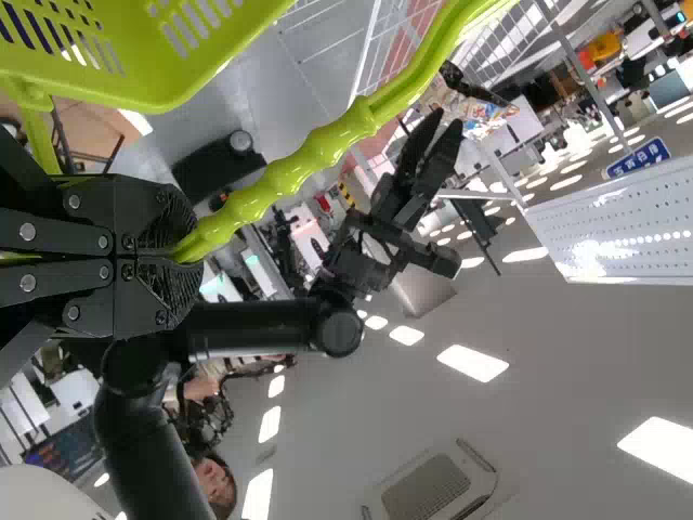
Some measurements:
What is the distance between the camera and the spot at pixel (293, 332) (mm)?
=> 555 mm
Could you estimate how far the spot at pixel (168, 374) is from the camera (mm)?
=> 506 mm
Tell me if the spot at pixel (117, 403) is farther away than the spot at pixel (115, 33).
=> Yes
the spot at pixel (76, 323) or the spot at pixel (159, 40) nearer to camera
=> The spot at pixel (76, 323)
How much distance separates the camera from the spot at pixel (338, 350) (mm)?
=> 560 mm
